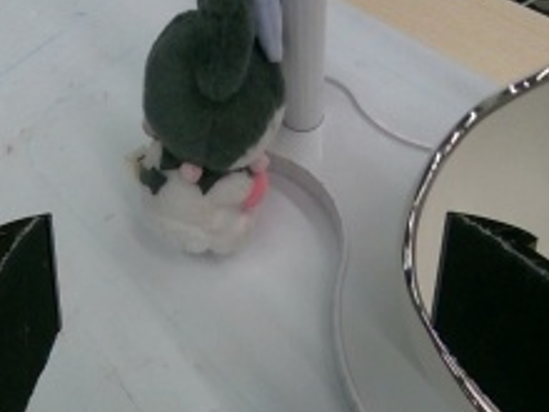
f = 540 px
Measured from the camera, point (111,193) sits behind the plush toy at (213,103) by 0.089 m.
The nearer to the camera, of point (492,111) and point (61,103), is point (492,111).
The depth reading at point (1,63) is 0.337 m.
